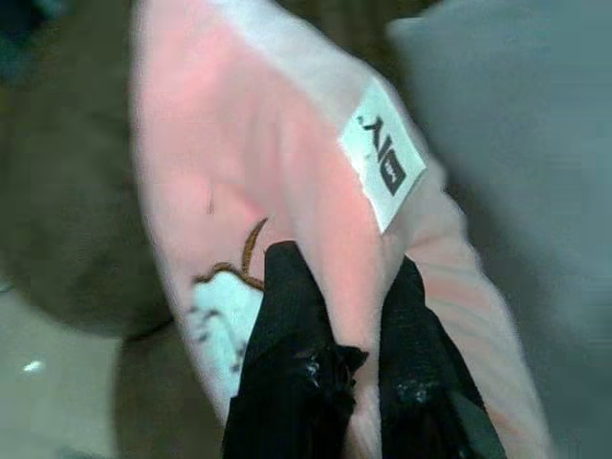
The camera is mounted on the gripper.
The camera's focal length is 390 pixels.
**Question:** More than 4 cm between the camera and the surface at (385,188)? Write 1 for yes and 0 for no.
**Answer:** 1

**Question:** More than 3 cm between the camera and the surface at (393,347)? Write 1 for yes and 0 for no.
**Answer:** 1

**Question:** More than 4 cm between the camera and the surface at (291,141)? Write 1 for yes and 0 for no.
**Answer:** 1

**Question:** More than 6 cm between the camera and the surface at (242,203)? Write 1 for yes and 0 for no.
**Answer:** 1

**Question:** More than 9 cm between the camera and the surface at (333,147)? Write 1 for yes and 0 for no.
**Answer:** 0

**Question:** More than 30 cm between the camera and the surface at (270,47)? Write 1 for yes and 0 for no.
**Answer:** 0

